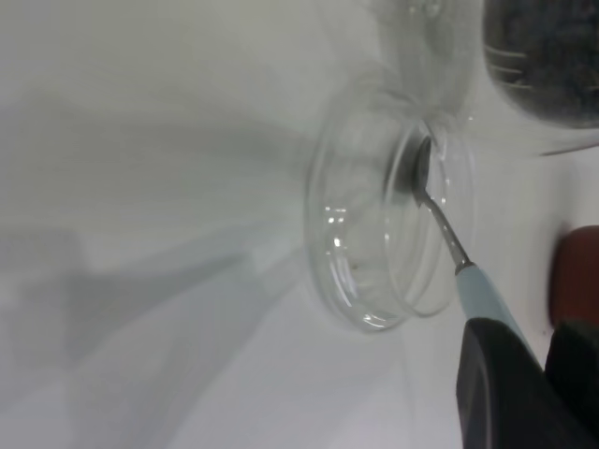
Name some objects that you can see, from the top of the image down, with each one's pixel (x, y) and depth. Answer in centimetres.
1. clear glass bowl: [378, 260]; 21.7 cm
2. reddish brown object: [574, 283]; 41.3 cm

